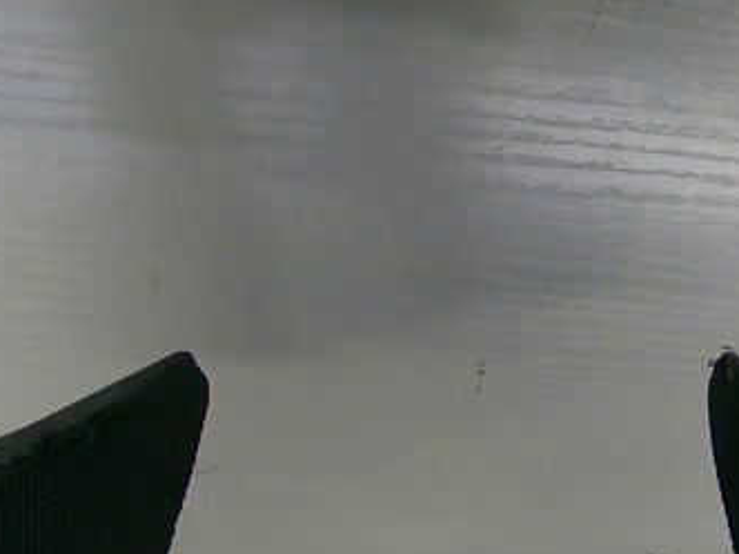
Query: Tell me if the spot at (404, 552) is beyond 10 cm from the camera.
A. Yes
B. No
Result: A
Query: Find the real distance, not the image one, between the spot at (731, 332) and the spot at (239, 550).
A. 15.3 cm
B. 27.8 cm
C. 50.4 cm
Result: A
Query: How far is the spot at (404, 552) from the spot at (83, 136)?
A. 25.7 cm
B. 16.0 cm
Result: B
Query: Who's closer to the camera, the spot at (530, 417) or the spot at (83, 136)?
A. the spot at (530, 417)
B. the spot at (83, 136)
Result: B
